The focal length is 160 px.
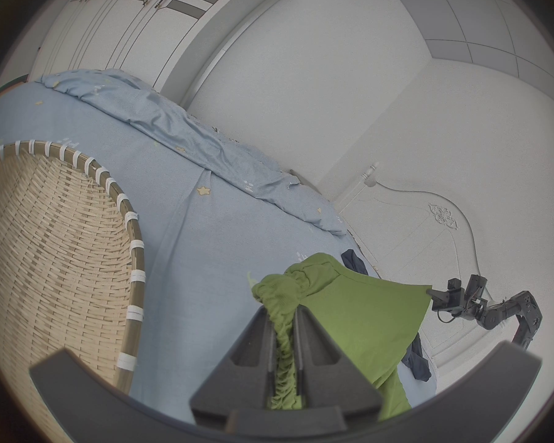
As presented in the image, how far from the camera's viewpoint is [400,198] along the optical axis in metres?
0.926

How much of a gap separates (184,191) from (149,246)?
0.513ft

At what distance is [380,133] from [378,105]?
398mm

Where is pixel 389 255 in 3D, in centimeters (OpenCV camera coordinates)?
(71.7, 21.4, 86.8)

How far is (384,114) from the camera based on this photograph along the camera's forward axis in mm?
1316

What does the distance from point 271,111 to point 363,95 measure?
3.205 ft

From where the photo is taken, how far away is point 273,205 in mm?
564

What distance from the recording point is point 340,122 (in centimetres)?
140.8

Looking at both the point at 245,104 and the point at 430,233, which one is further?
the point at 245,104

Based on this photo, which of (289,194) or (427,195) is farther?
(427,195)

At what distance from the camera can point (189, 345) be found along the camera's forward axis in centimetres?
12.6

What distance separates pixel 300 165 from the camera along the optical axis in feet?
5.340

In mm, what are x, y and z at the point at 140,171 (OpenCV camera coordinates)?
(-263, -95, 245)

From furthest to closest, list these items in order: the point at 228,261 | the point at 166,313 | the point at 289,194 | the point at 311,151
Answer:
1. the point at 311,151
2. the point at 289,194
3. the point at 228,261
4. the point at 166,313

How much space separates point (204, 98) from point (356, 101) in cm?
143.1

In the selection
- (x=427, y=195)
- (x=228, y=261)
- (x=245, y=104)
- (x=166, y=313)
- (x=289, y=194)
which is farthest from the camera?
(x=245, y=104)

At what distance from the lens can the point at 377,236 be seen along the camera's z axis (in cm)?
98.1

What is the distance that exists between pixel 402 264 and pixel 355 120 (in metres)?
1.475

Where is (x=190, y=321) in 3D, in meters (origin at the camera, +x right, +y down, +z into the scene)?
(-0.096, 0.110, 0.146)

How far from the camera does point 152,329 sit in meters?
0.113

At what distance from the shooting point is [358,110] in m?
1.339

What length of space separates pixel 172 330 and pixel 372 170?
5.009 feet

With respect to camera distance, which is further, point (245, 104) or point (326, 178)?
point (326, 178)
